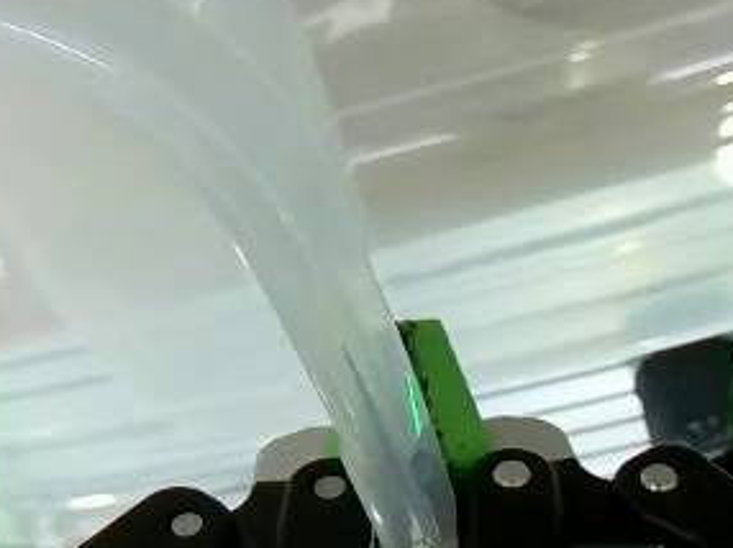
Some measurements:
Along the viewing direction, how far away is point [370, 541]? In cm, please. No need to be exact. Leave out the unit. 11
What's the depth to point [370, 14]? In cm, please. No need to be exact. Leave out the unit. 30
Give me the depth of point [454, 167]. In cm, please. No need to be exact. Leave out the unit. 34
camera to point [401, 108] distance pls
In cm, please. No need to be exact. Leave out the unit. 32
